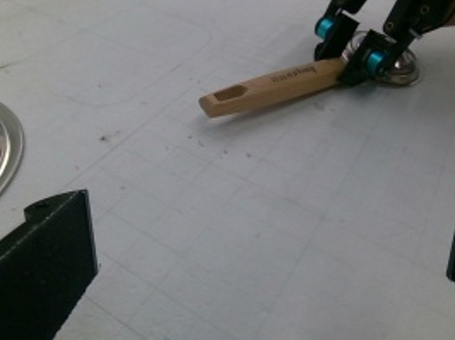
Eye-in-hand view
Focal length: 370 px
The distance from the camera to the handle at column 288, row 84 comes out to ten inches.
